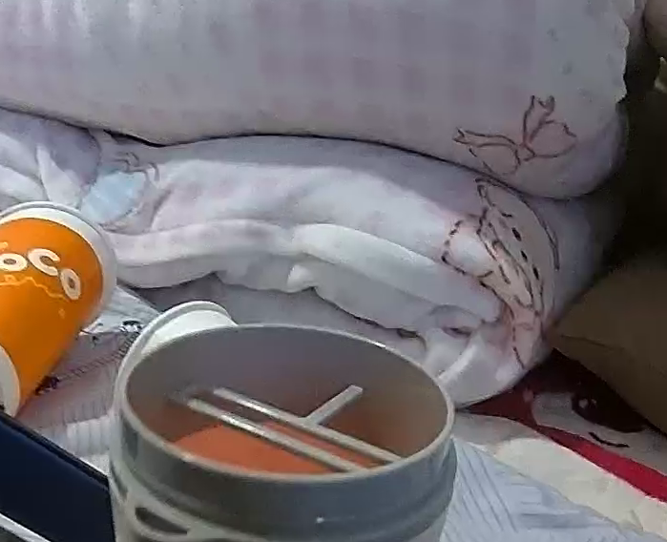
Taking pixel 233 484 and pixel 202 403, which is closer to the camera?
pixel 233 484

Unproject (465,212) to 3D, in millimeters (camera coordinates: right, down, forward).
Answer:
(72, -34, 389)

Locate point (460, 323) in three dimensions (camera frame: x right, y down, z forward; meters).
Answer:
(0.068, 0.026, 0.380)

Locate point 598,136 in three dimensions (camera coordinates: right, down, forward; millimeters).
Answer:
(159, -88, 408)

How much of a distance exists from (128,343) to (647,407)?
0.33 m

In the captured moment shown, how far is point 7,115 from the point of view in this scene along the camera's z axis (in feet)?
1.67

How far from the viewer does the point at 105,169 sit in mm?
487

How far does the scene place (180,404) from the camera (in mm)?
119

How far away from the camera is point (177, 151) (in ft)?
1.50

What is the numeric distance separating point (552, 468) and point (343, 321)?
0.14 m

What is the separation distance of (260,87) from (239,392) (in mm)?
308

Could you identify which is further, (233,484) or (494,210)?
(494,210)

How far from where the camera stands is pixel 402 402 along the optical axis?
0.13 meters

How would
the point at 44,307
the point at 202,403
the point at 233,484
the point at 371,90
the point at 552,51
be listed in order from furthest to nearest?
the point at 371,90, the point at 552,51, the point at 44,307, the point at 202,403, the point at 233,484

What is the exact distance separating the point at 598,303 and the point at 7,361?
1.140 feet

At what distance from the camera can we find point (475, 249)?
367mm

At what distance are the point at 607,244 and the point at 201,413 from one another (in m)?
0.51

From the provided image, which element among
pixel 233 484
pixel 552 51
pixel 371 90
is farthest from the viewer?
pixel 371 90

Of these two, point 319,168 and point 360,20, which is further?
point 319,168

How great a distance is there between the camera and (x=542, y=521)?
0.950ft

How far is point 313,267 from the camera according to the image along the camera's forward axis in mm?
393

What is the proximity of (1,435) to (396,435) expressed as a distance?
0.09 m

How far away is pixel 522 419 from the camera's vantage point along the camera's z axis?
42.9cm
